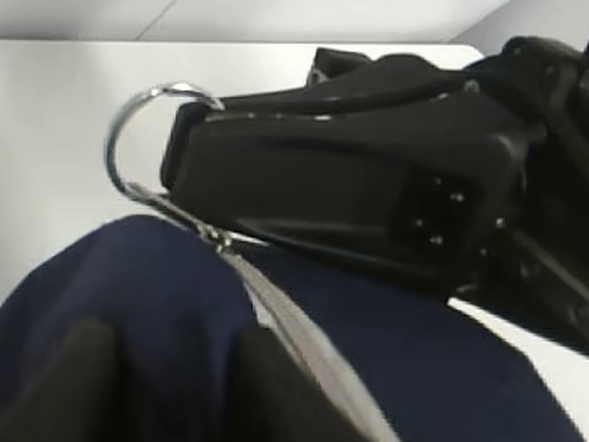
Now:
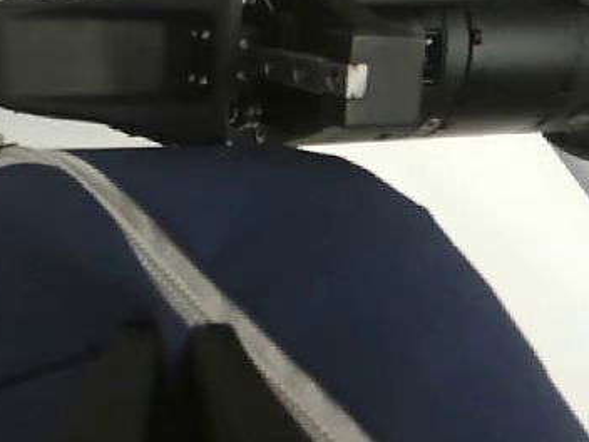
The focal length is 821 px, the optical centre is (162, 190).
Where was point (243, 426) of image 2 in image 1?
on the gripper
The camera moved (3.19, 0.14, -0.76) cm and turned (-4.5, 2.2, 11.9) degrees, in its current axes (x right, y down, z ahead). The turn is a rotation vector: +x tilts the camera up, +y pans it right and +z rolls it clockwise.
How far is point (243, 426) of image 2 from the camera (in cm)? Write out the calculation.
In image 1: it moves with the camera, so can't triangulate
Depth by eye ≈ 8.8 cm
